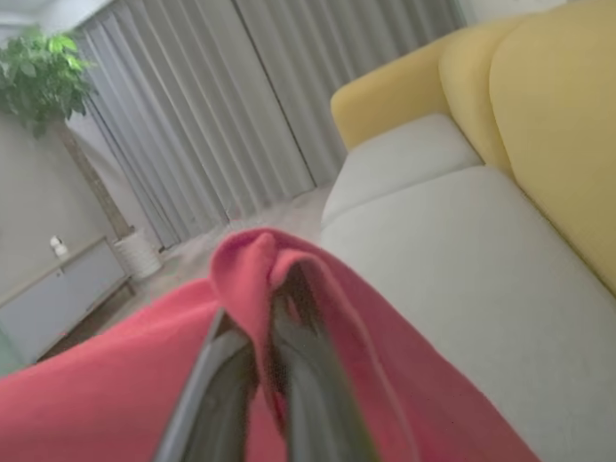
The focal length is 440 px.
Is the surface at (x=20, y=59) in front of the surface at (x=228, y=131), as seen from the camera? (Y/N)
Y
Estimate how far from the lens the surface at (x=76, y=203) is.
I'd say 10.7 feet.
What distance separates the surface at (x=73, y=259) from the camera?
Somewhere near 8.6 feet.
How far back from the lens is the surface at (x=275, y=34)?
That's 10.9 feet.
